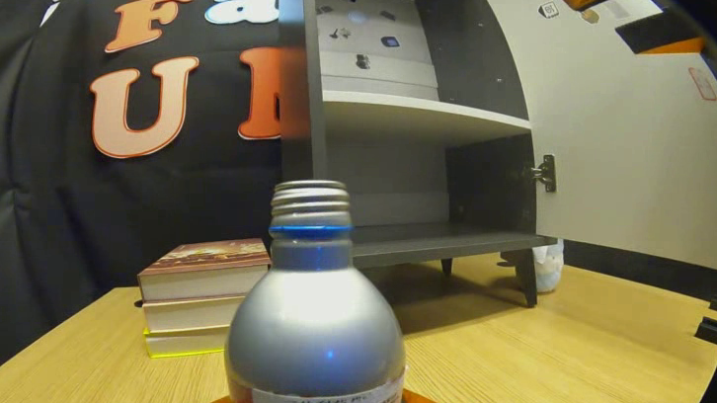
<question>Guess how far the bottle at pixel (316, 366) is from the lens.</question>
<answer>Approximately 7.6 centimetres.</answer>
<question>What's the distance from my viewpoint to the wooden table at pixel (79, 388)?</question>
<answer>Approximately 18.8 centimetres.</answer>
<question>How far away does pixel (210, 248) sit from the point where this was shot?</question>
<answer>Approximately 52.0 centimetres.</answer>
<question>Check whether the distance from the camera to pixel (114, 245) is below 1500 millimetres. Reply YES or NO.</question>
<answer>YES.</answer>
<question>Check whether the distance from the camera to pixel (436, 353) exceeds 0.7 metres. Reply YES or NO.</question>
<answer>NO.</answer>
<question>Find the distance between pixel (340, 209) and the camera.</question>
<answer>Approximately 10.2 centimetres.</answer>
